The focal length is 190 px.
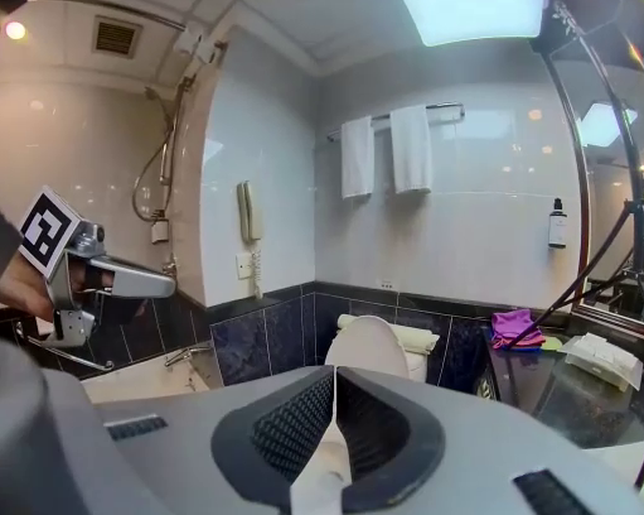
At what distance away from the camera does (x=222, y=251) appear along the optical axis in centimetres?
62.7

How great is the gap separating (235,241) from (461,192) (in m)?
0.846

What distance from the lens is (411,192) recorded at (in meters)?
0.633

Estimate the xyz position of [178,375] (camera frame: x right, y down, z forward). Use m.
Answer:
(-0.834, 0.649, 0.835)

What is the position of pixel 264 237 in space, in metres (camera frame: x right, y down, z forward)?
(-0.236, -0.081, 0.765)

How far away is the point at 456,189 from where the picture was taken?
0.592 meters

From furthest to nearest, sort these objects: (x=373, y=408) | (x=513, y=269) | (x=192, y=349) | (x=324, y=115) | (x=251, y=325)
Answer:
1. (x=324, y=115)
2. (x=192, y=349)
3. (x=251, y=325)
4. (x=513, y=269)
5. (x=373, y=408)

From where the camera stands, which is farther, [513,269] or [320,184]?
[320,184]

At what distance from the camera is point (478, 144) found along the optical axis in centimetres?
52.3

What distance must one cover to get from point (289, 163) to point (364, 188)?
1.248 feet

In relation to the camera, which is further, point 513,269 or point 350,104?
point 350,104

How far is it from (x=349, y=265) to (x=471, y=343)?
629mm

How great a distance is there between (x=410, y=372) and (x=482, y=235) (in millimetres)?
560

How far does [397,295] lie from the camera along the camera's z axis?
29.84 inches

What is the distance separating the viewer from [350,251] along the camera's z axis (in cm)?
88.4

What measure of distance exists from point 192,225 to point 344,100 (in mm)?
928

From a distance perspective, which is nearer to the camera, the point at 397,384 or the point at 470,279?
the point at 397,384

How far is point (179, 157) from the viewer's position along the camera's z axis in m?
0.717

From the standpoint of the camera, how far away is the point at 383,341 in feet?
1.989

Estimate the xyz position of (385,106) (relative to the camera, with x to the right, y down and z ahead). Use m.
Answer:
(0.272, -0.693, 0.724)

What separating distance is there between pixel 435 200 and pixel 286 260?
67.7 centimetres

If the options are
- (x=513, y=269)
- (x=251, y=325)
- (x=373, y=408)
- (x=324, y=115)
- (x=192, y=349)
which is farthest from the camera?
(x=324, y=115)

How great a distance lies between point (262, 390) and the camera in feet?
0.233
